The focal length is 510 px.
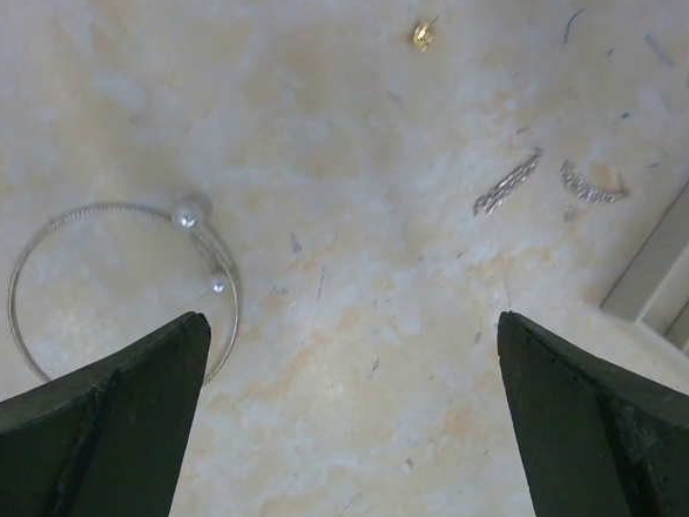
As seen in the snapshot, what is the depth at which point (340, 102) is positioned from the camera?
25.7 cm

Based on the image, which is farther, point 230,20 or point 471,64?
point 471,64

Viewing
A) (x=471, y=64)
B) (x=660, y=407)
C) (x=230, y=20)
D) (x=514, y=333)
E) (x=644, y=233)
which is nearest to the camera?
(x=660, y=407)

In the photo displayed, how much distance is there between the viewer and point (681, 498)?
0.066m

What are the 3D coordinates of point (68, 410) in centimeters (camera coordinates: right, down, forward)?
(-4.3, 2.4, 7.9)

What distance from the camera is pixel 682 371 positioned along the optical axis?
0.307 metres

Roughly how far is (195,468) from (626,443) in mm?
248

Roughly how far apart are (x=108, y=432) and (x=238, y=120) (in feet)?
0.625

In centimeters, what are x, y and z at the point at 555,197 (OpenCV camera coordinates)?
(11.8, -3.4, 28.2)

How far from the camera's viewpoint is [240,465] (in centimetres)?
27.9

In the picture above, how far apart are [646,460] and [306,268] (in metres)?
0.205

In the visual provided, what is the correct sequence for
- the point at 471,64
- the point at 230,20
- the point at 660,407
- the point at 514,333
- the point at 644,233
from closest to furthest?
the point at 660,407
the point at 514,333
the point at 230,20
the point at 471,64
the point at 644,233

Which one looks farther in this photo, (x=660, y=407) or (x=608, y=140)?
(x=608, y=140)

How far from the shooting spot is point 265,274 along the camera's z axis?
265 mm

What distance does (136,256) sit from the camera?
25.5cm

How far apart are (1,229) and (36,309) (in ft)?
0.137

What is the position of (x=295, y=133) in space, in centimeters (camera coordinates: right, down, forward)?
(-2.5, -6.3, 25.6)

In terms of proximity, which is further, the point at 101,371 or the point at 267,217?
the point at 267,217

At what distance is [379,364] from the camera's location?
0.282m

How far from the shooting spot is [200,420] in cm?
27.2

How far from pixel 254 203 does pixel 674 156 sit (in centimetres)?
24.1

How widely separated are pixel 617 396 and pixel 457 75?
0.706 ft

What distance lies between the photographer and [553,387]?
0.108 m
